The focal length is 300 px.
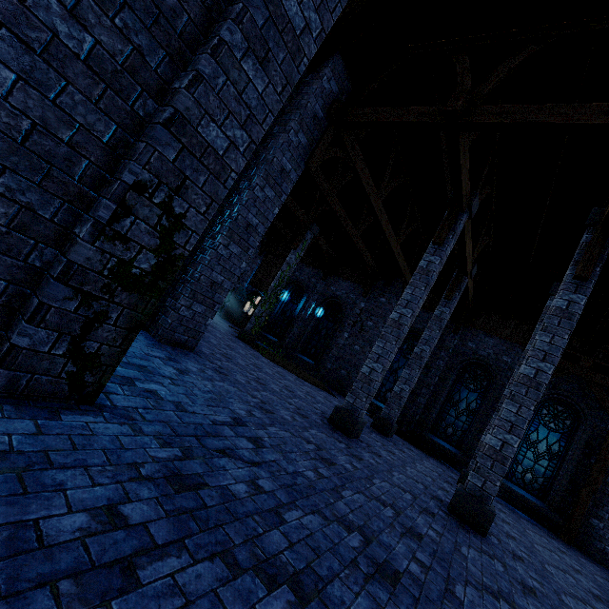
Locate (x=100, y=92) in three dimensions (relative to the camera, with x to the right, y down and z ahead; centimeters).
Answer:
(-157, -163, 234)

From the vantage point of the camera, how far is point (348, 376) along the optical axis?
16.1 m

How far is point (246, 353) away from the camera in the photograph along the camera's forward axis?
460 inches

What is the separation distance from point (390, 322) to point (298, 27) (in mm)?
6420

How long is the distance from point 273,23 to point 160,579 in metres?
4.34

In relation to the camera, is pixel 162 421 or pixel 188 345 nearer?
pixel 162 421

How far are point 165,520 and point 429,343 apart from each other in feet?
35.1

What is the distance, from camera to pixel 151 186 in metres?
2.58

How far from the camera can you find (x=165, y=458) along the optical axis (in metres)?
2.72

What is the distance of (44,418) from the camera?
93.3 inches

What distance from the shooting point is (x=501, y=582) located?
4.15 m

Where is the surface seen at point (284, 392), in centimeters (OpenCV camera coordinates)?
(-54, 246, 850)

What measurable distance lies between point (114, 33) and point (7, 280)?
6.66 ft

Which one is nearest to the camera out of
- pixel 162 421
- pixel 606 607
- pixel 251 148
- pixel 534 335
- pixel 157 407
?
pixel 251 148

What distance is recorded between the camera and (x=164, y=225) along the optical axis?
2.77 metres

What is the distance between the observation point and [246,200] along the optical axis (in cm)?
667

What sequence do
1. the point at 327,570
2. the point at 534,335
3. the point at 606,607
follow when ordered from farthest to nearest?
1. the point at 534,335
2. the point at 606,607
3. the point at 327,570

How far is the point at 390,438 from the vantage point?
11.1m

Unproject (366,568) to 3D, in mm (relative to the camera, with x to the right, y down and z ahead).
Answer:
(571, 2420, 2791)

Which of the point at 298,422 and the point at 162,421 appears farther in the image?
the point at 298,422

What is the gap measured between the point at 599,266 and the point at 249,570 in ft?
27.3

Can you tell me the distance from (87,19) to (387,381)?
51.4 ft

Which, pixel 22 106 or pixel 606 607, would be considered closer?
pixel 22 106
